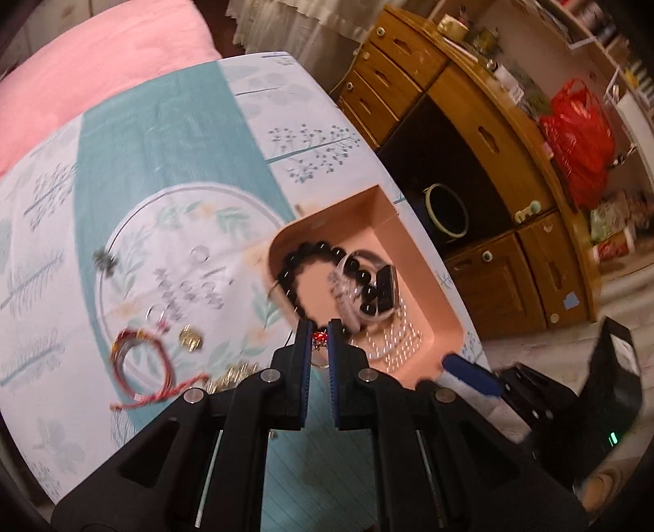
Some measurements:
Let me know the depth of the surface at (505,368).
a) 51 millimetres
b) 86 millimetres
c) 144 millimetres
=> c)
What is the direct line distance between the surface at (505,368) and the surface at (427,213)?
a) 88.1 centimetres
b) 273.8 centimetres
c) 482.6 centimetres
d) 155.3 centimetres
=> a)
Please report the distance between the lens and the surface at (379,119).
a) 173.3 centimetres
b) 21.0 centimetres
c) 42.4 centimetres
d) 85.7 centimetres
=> d)
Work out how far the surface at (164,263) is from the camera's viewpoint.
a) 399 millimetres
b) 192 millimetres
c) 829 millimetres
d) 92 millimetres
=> b)
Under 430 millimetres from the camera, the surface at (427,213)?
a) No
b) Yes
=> a)
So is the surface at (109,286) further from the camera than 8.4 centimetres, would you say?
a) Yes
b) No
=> a)
